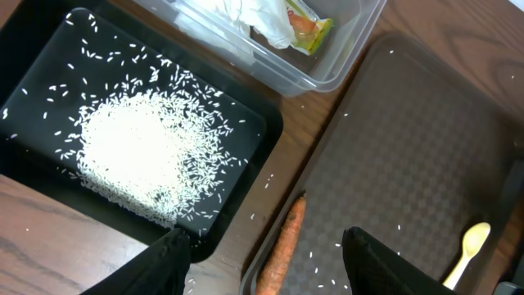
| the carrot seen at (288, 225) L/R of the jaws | Right. |
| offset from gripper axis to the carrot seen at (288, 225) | Right by 2.9 centimetres, down by 14.5 centimetres. |
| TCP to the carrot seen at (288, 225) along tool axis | 16.7 centimetres. |
